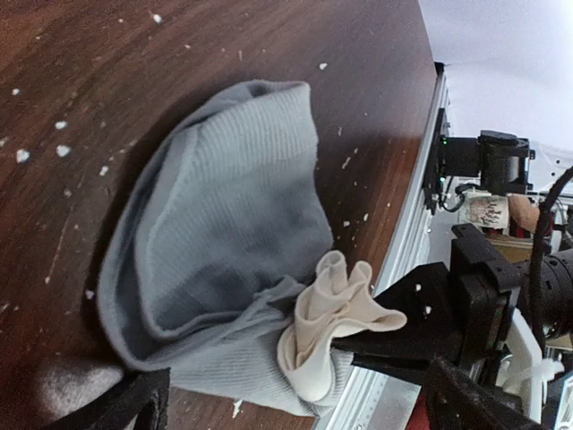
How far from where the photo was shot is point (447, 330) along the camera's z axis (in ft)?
0.42

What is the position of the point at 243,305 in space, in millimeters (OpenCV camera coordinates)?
(-20, 33, 116)

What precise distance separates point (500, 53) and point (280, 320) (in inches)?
24.40

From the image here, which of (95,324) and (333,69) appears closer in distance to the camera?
(95,324)

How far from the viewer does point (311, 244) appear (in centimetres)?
14.4

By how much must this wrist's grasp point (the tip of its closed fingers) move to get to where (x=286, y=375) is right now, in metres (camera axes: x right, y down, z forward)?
(-0.005, 0.016, 0.030)

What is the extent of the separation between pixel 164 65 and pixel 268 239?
0.265 ft

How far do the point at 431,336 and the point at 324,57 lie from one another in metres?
0.17

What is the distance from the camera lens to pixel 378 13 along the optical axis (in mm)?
230

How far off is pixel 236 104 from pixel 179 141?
0.03m

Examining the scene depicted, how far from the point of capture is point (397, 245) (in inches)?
12.35

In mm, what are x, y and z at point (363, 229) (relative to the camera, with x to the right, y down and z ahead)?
(53, 5, 228)

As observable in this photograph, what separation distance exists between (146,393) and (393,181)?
26.3 cm

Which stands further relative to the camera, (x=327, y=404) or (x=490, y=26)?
(x=490, y=26)

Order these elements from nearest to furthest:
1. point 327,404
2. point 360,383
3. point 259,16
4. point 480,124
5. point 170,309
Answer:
point 170,309
point 259,16
point 327,404
point 360,383
point 480,124

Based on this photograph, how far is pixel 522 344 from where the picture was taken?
10.7cm

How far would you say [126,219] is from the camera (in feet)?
0.27

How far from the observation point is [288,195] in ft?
0.43

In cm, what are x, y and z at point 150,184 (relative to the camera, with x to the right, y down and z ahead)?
(-4.6, -1.2, 8.7)

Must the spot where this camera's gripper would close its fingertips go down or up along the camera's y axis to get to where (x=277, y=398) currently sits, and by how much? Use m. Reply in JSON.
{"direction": "down", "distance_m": 0.031}

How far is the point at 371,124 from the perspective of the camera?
0.22 metres

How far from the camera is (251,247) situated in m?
0.12

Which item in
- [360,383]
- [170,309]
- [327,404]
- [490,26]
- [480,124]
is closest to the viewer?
[170,309]

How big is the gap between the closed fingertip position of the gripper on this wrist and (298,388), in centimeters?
4.0

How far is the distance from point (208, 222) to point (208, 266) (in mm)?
16

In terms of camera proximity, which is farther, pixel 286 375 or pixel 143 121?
pixel 286 375

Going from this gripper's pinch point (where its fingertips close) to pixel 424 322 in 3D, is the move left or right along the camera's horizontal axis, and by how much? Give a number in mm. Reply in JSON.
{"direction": "right", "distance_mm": 65}
